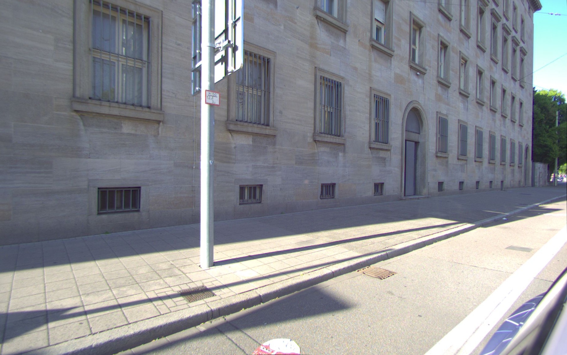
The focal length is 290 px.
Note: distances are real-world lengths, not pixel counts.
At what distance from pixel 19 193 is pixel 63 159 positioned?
0.85 m

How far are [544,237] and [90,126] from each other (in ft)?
34.3

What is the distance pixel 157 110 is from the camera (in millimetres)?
6513

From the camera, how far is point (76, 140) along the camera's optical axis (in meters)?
5.66

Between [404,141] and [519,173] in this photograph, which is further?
[519,173]

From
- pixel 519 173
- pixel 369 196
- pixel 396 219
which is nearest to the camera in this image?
pixel 396 219

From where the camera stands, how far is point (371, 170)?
40.0 feet

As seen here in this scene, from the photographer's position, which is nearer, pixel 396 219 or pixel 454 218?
pixel 396 219

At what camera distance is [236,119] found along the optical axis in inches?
311

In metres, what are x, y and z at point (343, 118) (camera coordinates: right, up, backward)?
(2.36, 1.99, -10.90)

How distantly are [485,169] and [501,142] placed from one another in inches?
182

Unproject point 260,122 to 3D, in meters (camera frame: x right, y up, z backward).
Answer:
(-0.57, 1.44, -8.56)

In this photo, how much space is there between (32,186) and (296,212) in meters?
6.27

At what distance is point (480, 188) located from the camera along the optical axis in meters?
21.2

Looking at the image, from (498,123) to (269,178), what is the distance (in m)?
24.1

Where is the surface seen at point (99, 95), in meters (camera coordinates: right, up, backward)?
(-3.70, 1.55, -6.04)

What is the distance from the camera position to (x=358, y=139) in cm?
1156

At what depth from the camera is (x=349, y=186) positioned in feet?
36.7

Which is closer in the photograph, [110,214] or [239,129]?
[110,214]

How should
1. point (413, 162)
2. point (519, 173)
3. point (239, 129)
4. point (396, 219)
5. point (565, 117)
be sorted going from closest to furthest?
point (239, 129), point (396, 219), point (413, 162), point (519, 173), point (565, 117)

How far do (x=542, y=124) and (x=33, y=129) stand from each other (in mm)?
63850

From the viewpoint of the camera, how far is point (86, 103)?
5648 millimetres

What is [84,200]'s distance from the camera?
226 inches
